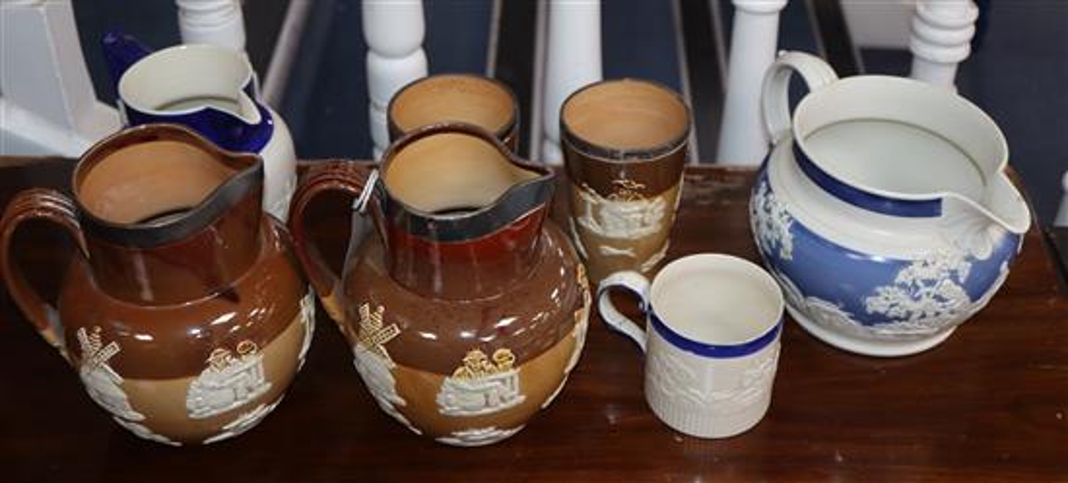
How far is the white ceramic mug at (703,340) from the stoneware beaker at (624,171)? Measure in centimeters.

11.2

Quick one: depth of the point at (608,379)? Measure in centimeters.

116.7

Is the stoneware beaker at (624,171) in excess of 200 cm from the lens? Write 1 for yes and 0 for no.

0

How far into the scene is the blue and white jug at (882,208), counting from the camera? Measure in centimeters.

109.3

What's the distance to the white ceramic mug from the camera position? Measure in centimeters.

110.4

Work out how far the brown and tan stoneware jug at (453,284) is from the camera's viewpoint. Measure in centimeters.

104.3

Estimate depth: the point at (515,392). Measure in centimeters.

107.0

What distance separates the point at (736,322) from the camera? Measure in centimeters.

114.9

